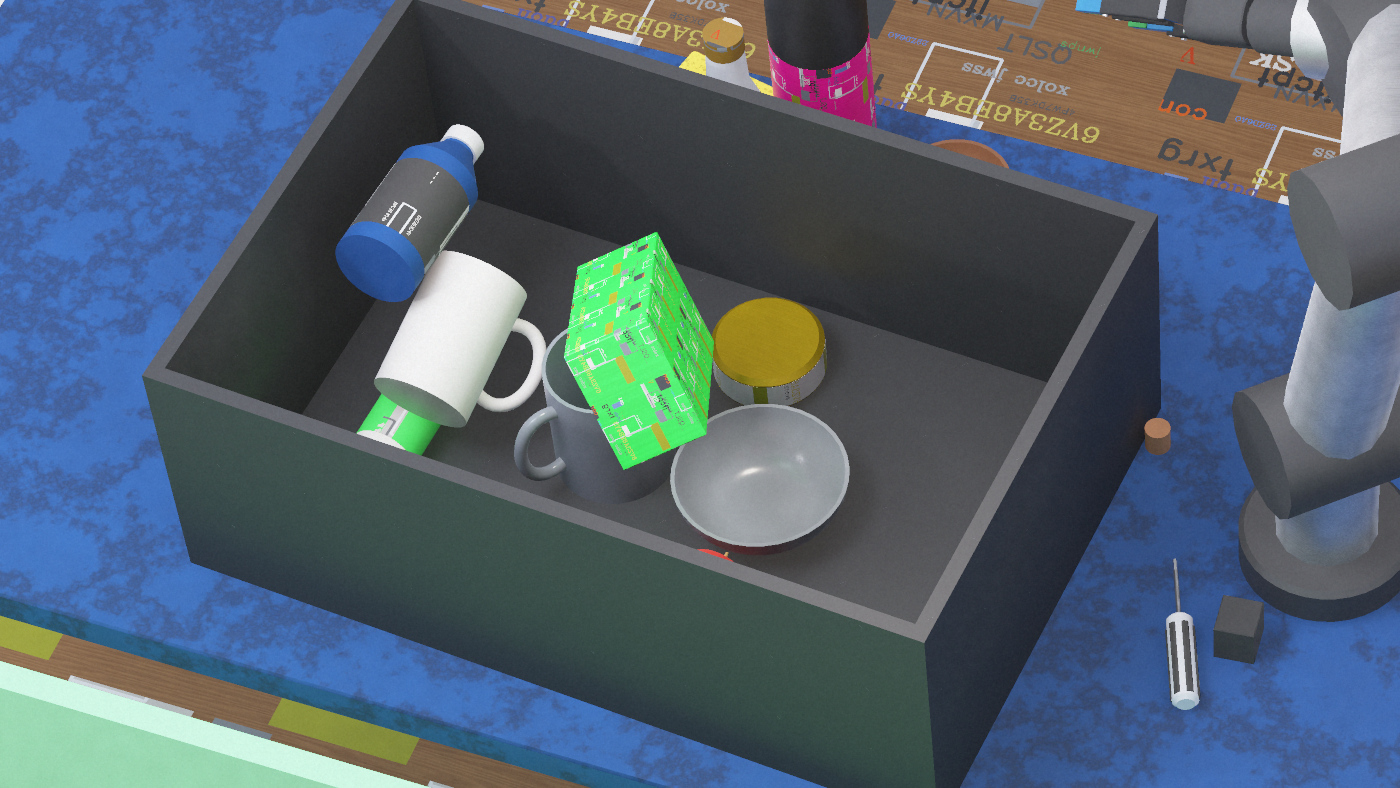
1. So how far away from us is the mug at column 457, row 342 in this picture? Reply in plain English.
Measured from the camera, the mug at column 457, row 342 is 3.78 meters away.
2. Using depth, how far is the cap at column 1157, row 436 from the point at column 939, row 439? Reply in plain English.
As the crow flies, the cap at column 1157, row 436 to the point at column 939, row 439 is 0.16 meters.
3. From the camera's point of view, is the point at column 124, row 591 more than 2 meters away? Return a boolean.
True
